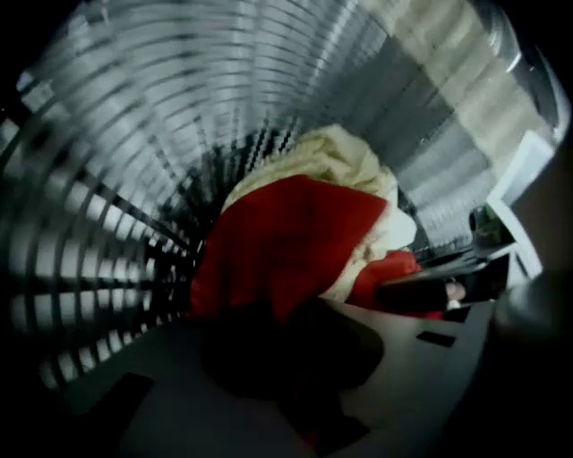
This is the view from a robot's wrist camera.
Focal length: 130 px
Looking at the spot at pixel (x=394, y=165) and the spot at pixel (x=345, y=182), what sits nearer the lens is the spot at pixel (x=345, y=182).
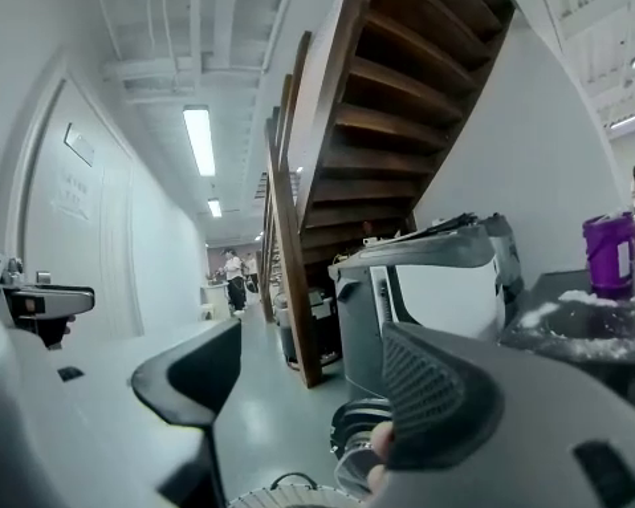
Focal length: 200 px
Looking at the spot at pixel (x=431, y=76) and the spot at pixel (x=485, y=234), what sits nearer the lens is the spot at pixel (x=485, y=234).
